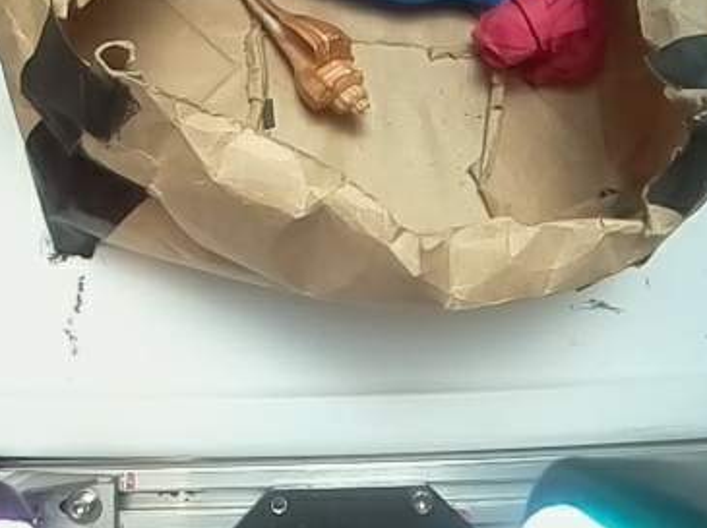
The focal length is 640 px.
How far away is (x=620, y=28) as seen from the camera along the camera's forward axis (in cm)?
29.0

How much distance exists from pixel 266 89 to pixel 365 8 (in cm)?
6.4

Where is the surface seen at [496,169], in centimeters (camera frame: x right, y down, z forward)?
(6.7, -4.5, 31.3)

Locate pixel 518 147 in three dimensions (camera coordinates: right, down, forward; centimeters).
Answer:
(7.8, -5.5, 31.6)

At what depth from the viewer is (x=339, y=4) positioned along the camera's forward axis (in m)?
0.316

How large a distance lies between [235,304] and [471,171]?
128 millimetres

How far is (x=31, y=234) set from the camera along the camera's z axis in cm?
28.2

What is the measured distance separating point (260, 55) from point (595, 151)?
0.165 metres

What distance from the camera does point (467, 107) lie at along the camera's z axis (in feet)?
1.039

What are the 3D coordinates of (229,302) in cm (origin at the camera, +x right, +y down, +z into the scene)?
(-5.6, 1.8, 28.9)

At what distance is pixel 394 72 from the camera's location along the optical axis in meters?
0.315

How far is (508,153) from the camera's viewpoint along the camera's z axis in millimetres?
315

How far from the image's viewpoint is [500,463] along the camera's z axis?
30.0 cm

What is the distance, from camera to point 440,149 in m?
0.312

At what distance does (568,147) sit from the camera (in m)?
0.317

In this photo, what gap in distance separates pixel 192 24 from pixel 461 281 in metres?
0.194
